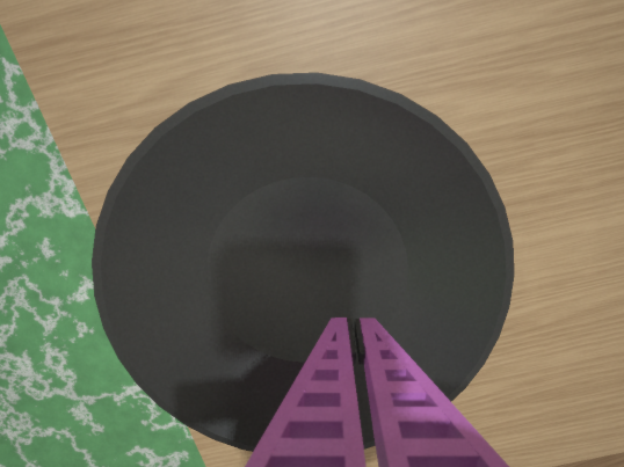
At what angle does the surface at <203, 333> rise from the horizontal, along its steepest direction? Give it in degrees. 28 degrees
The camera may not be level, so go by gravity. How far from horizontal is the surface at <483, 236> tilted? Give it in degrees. 39 degrees
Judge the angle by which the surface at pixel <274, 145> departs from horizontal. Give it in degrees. 38 degrees
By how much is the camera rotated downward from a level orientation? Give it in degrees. 73 degrees
